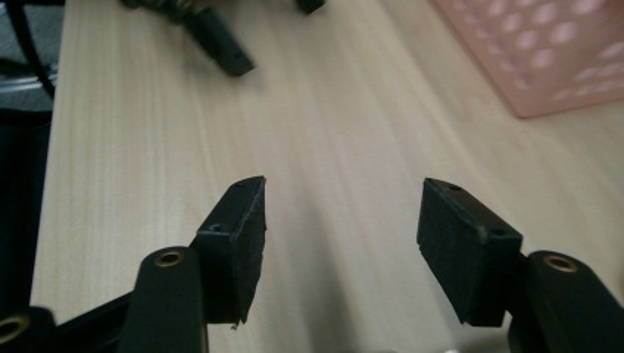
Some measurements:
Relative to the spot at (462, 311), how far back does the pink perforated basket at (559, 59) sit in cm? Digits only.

8.2

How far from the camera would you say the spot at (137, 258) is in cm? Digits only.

14.9

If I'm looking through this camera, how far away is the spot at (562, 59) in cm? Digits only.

15.7

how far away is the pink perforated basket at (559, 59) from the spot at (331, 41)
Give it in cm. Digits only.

13.4

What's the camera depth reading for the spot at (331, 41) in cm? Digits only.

22.5

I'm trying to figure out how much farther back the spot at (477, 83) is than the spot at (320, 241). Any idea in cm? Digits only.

5.4

